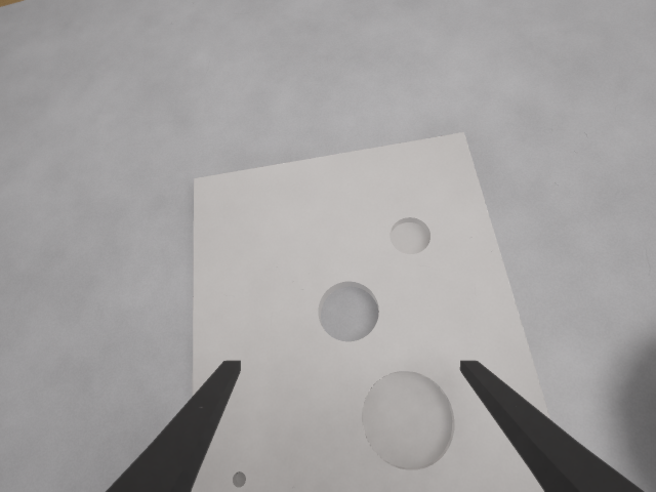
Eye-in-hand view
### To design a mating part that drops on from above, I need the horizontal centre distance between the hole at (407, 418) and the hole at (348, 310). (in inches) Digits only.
1.9

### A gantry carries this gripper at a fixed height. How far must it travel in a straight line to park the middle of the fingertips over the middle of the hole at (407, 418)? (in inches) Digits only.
1.0

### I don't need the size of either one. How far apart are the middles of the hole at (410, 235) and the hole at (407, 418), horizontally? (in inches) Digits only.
3.0

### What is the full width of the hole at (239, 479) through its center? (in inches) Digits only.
0.2

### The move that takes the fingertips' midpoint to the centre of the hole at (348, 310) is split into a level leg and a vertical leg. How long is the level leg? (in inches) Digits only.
1.0

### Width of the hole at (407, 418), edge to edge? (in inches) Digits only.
1.4

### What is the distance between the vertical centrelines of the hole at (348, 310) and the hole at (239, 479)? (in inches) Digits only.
3.0

